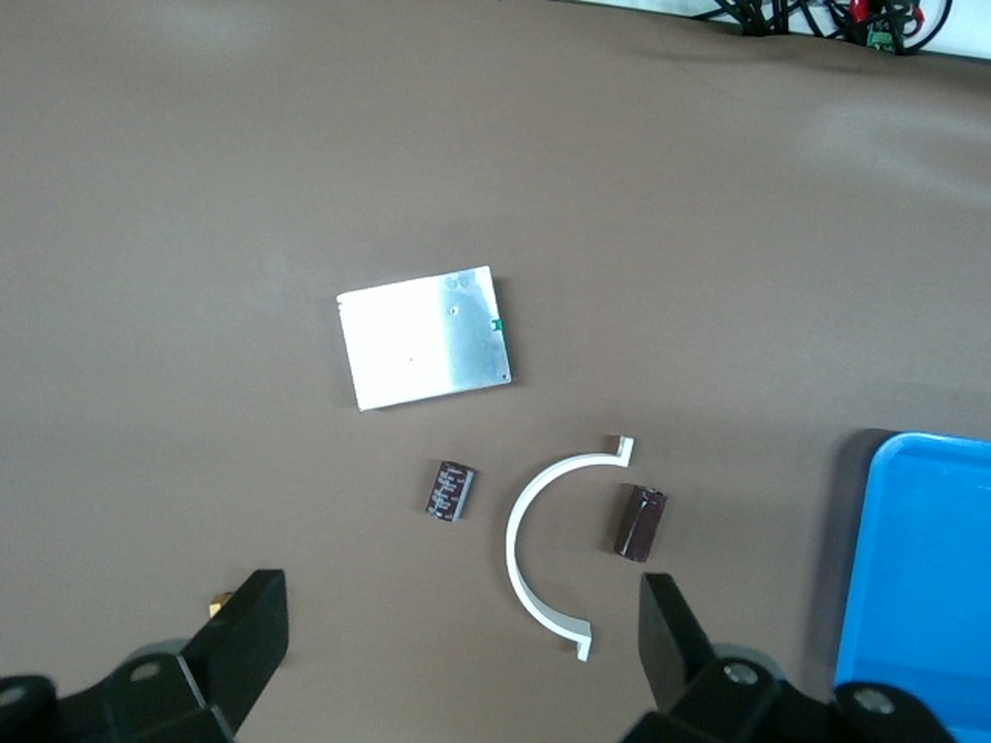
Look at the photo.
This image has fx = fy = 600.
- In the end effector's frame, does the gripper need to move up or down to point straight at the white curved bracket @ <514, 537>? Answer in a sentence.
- It's down in the gripper's frame.
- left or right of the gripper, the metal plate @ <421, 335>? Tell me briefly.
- Left for the metal plate @ <421, 335>.
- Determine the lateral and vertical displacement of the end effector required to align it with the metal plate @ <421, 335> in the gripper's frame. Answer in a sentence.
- Go 2.2 inches to the left and 2.7 inches up.
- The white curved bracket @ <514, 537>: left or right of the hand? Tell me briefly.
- My answer: right.
